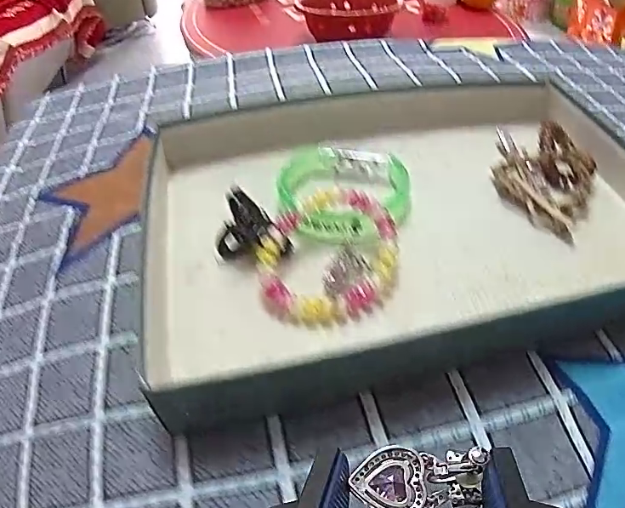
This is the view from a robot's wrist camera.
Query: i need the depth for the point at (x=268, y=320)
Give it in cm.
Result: 24.1 cm.
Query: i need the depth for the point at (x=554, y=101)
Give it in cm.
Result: 35.9 cm.
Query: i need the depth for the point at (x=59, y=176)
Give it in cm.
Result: 36.8 cm.
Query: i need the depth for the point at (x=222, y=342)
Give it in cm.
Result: 23.4 cm.
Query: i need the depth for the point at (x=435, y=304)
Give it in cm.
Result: 24.0 cm.
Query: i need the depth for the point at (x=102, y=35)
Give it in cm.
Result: 217.2 cm.
